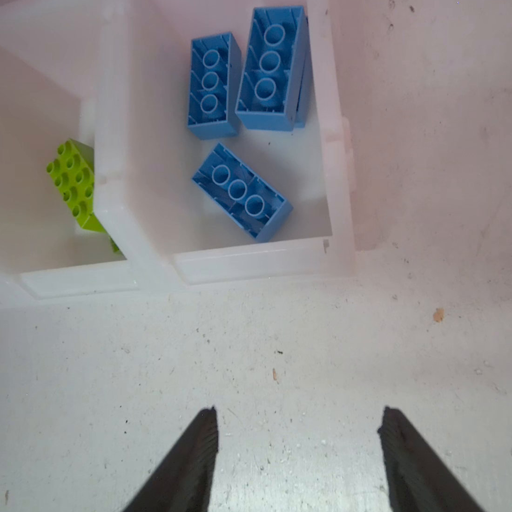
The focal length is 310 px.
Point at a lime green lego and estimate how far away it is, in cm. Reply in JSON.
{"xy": [72, 175], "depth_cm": 22.7}
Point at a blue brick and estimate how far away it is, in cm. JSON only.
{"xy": [280, 33], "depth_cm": 18.9}
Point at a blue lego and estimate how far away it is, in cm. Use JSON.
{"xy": [258, 208], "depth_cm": 20.7}
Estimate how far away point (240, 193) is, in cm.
21.2
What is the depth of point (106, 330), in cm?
24.7
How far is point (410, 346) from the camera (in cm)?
19.0
